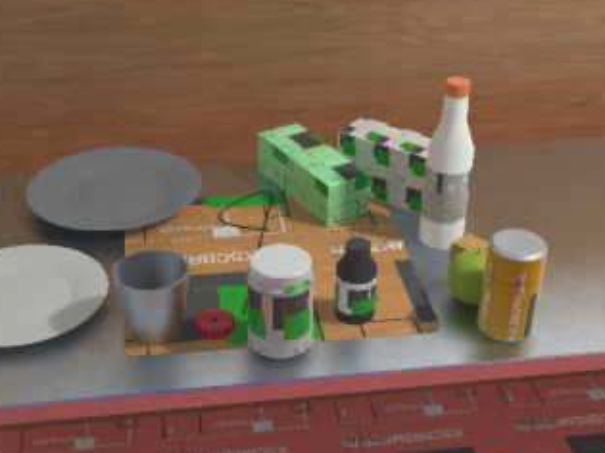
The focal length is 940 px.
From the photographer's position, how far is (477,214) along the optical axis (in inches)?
54.11

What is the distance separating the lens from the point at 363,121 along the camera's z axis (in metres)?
1.421

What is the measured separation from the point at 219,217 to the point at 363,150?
23.2cm

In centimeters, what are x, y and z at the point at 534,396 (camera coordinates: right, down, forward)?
(50.3, 36.8, 202.6)

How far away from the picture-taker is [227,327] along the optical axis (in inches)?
43.61

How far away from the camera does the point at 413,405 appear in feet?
6.538

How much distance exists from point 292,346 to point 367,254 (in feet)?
0.461

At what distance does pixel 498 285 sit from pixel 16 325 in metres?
0.574

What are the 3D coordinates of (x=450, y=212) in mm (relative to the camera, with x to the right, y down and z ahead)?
(197, -19, 1261)

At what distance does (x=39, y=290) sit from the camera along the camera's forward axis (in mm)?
1185

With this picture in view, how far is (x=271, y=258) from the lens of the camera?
104.9 centimetres

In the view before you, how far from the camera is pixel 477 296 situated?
1150 mm

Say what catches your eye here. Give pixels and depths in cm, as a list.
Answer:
- bottle (356, 283): 110.5 cm
- can (511, 285): 106.9 cm
- cup (152, 308): 105.6 cm
- plate (114, 189): 141.4 cm

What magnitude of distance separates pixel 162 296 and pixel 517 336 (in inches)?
16.47

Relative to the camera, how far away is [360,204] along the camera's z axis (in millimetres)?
1346
